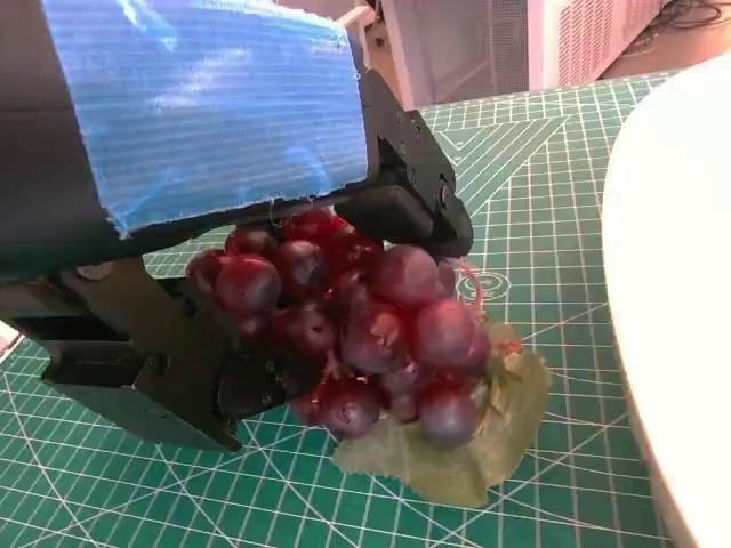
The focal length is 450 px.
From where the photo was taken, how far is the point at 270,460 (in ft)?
0.48

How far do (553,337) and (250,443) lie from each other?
0.11 meters

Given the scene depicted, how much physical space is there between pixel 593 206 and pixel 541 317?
6.8 centimetres

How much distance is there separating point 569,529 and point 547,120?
0.696 ft

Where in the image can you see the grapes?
(366,325)

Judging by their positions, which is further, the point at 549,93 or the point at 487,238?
the point at 549,93

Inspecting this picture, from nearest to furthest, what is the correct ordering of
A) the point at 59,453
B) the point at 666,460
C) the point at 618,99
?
the point at 666,460 < the point at 59,453 < the point at 618,99

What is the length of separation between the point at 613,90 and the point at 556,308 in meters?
0.17

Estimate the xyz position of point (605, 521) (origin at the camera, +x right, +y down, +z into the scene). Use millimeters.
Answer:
(61, 62, 112)

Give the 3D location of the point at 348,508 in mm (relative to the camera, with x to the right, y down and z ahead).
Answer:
(-4, 67, 129)

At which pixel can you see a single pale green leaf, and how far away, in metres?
[457,451], 0.124 metres

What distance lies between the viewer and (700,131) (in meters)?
0.14

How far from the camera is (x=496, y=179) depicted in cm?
22.4

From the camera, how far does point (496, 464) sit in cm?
12.4

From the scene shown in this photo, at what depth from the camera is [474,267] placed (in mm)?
186

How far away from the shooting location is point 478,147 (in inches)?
9.79

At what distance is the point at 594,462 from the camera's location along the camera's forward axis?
12.2 cm

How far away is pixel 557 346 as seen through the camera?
15.1 centimetres

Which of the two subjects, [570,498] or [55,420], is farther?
[55,420]
